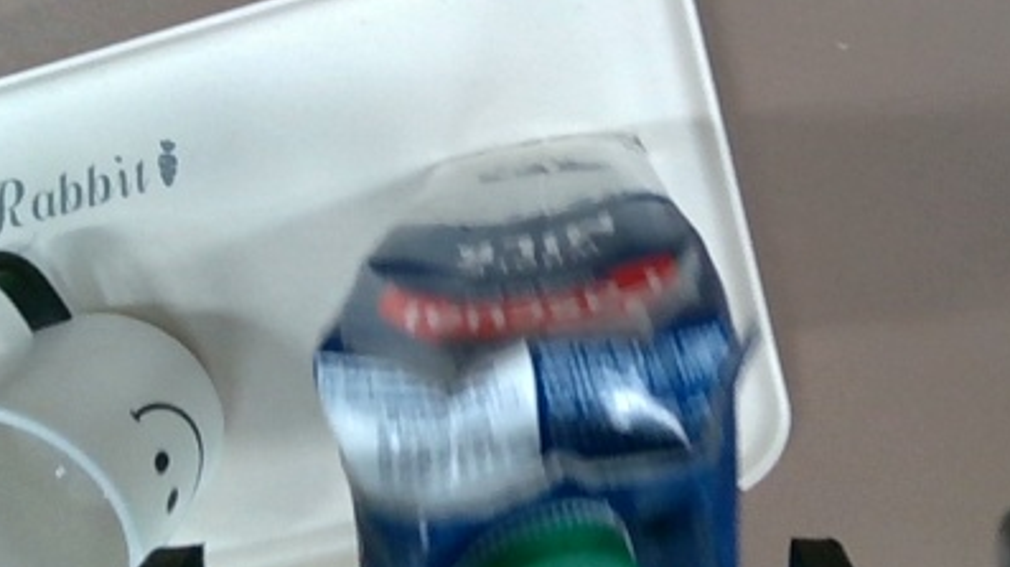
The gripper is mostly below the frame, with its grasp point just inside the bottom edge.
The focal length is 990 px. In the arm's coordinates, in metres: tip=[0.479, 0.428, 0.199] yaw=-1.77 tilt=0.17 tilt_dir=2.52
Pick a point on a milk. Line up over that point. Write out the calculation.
Milk: pixel (532, 375)
Spot straight below the gripper: (504, 525)
Gap right in the picture: about 0.004 m
Gap up in the picture: about 0.020 m
Picture right, in the arm's axes = (cos(yaw), sin(yaw)) = (cos(-1.77), sin(-1.77)) = (-0.198, -0.980)
Picture up, in the arm's axes = (-sin(yaw), cos(yaw)) = (0.980, -0.198)
Move = gap right * picture right + gap up * picture up = 0.004 * (-0.198, -0.980) + 0.020 * (0.980, -0.198) = (0.019, -0.008) m
Target = tip + move = (0.479, 0.428) + (0.019, -0.008) = (0.498, 0.420) m
Distance to move = sqrt(0.019^2 + (-0.008)^2) = 0.021 m
Lined up before moving (within 0.02 m)? 0.021 >= 0.02, so no
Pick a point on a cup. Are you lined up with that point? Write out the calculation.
Cup: pixel (11, 489)
Spot straight below the gripper: (504, 525)
Gap right in the picture: about -0.202 m
Gap up in the picture: about -0.094 m, after correcting for the viewing angle (in raw pixels, the point is above the landing spot)
Picture right, in the arm's axes = (cos(yaw), sin(yaw)) = (cos(-1.77), sin(-1.77)) = (-0.198, -0.980)
Picture up, in the arm's axes = (-sin(yaw), cos(yaw)) = (0.980, -0.198)
Move = gap right * picture right + gap up * picture up = -0.202 * (-0.198, -0.980) + (-0.094) * (0.980, -0.198) = (-0.052, 0.217) m
Target = tip + move = (0.479, 0.428) + (-0.052, 0.217) = (0.427, 0.645) m
Distance to move = sqrt((-0.052)^2 + 0.217^2) = 0.223 m
Lined up (within 0.02 m)? 0.223 >= 0.02, so no
